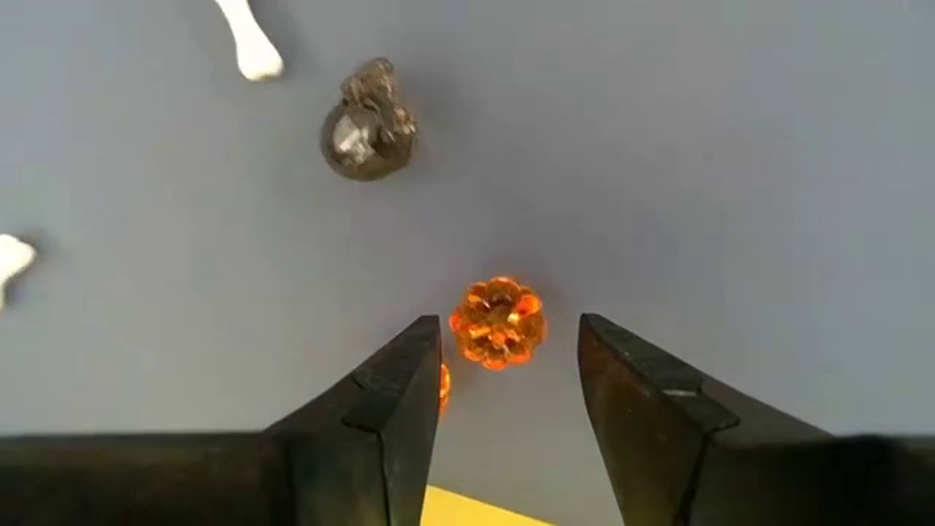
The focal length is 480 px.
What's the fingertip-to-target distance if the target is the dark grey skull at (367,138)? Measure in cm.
5.5 centimeters
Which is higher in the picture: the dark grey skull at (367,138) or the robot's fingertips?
The dark grey skull at (367,138)
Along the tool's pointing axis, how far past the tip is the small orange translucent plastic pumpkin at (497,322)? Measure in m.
0.007 meters
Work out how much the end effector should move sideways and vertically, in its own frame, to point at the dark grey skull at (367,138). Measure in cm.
Left 3.1 centimeters, then up 4.5 centimeters
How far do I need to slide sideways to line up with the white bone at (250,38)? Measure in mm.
Left 57 millimeters
